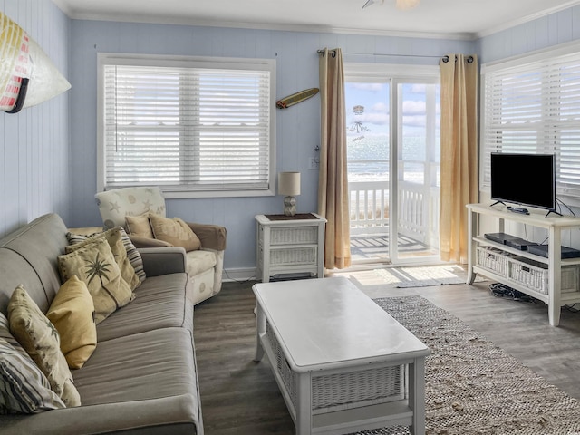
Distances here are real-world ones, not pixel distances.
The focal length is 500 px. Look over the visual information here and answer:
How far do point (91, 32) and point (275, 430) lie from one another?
3.90 metres

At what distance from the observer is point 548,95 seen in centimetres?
446

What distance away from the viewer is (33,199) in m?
3.44

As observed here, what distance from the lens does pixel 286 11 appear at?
14.6 ft

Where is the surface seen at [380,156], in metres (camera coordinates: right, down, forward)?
(0.98, -0.66, 5.41)

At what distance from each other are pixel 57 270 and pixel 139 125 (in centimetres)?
244

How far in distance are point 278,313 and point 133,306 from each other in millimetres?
829

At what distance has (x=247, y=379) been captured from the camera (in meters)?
2.84

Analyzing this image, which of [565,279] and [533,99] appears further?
[533,99]

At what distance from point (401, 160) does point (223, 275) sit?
2.29m

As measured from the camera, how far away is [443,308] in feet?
13.5

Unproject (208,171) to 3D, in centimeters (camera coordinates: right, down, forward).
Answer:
(-80, -45, 495)

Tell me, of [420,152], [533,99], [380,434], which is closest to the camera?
[380,434]

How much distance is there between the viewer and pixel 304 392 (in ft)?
6.48

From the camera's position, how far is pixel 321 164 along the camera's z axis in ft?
16.6

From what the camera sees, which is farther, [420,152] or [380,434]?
[420,152]

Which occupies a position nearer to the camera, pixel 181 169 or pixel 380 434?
pixel 380 434

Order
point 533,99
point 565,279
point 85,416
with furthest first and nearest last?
1. point 533,99
2. point 565,279
3. point 85,416

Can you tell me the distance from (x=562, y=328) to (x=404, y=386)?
206 centimetres

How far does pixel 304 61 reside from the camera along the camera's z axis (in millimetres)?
5055

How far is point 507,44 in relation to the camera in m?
4.96

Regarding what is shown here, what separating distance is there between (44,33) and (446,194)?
4.05m

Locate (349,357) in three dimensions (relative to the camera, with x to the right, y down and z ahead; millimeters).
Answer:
(241, 569, 2027)
